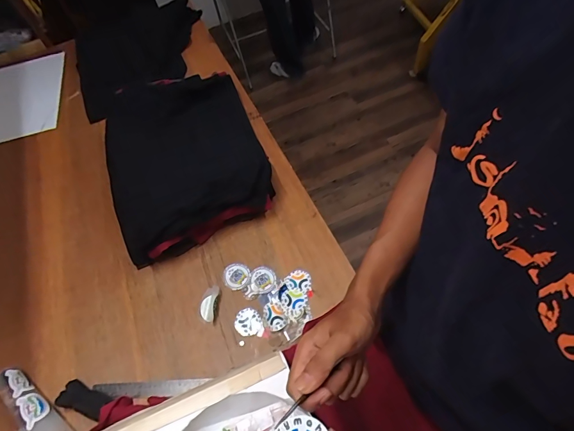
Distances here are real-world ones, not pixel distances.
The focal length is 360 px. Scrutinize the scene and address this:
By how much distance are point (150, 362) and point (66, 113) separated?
0.870m

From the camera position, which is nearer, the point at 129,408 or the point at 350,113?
the point at 129,408

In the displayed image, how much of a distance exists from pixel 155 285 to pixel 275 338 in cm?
30.9

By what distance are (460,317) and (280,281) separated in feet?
1.528

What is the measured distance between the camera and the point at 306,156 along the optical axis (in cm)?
198.4

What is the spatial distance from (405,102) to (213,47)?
4.147 feet

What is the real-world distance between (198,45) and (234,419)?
123.9 centimetres

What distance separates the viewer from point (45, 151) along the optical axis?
1048 millimetres

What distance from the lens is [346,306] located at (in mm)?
392

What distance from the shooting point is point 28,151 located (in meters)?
1.038

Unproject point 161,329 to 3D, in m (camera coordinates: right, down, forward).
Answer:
(-0.260, 0.236, 0.744)

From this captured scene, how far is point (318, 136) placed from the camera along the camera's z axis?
2069mm

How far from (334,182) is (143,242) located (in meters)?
1.272

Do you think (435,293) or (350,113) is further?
(350,113)

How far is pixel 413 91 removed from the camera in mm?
2176

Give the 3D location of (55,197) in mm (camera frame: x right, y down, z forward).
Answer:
(-604, -46, 939)

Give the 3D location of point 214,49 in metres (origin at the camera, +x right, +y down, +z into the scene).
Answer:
(-0.265, -0.608, 1.323)

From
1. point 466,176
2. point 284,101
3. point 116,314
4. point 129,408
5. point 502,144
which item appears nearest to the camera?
point 502,144

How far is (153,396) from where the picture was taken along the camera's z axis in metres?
0.682

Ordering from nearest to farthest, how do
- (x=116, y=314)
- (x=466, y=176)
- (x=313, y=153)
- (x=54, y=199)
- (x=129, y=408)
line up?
(x=466, y=176) → (x=129, y=408) → (x=116, y=314) → (x=54, y=199) → (x=313, y=153)

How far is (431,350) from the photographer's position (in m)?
0.434

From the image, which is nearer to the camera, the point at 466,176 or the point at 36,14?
the point at 466,176

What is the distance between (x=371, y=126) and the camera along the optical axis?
2074 millimetres
